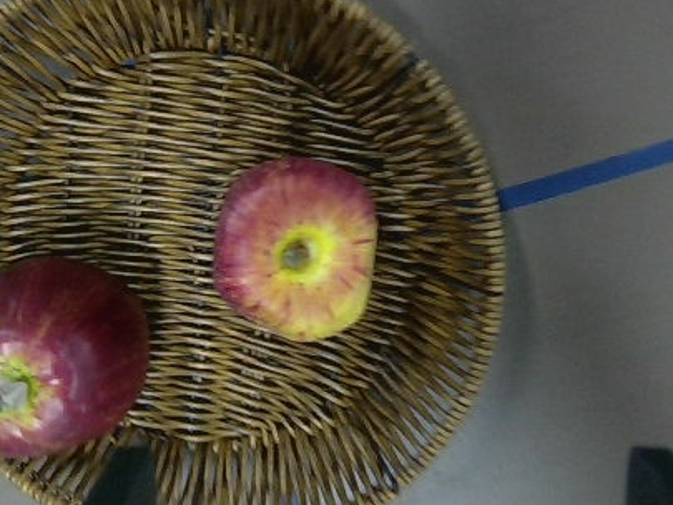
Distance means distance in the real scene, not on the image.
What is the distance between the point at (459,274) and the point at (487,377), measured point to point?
about 6.8 cm
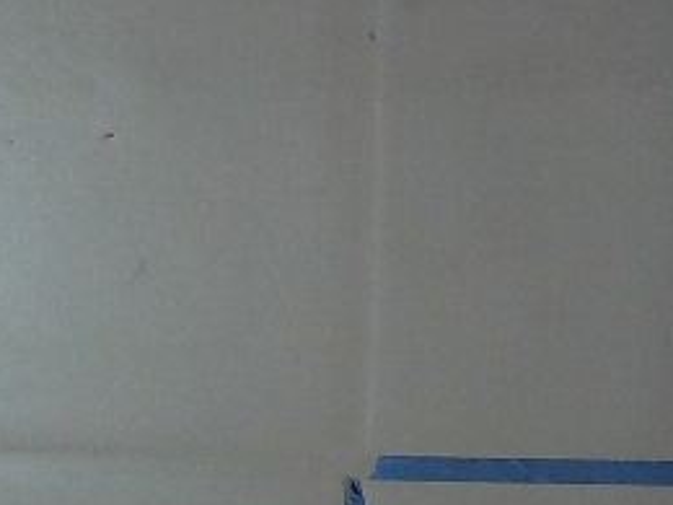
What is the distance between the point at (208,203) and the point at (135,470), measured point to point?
about 11.0 cm
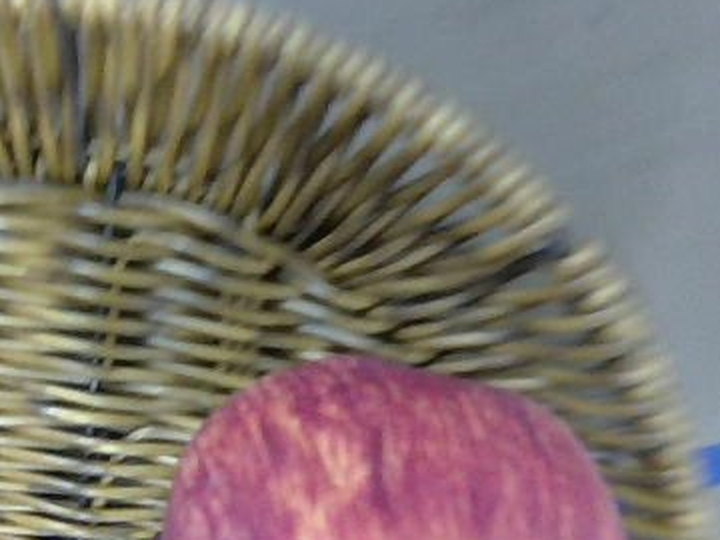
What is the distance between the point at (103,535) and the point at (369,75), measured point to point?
about 11.8 cm
